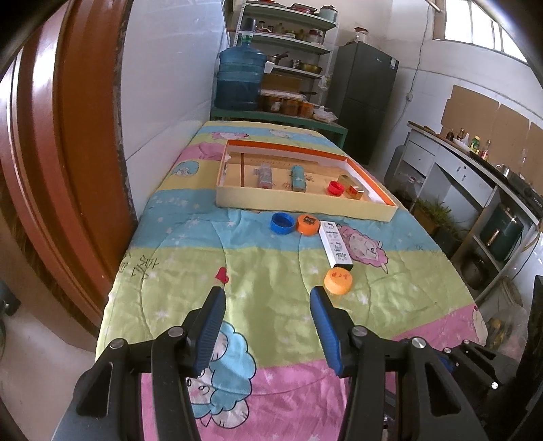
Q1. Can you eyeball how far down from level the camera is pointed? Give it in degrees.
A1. 36

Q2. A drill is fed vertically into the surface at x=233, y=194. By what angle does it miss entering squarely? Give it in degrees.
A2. 90

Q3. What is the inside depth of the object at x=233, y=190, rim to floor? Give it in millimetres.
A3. 26

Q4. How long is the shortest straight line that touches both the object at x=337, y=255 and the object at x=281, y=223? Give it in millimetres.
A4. 34

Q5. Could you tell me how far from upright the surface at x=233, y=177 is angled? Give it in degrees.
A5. 85

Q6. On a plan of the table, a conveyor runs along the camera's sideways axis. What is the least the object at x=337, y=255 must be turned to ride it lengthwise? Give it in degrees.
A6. 85

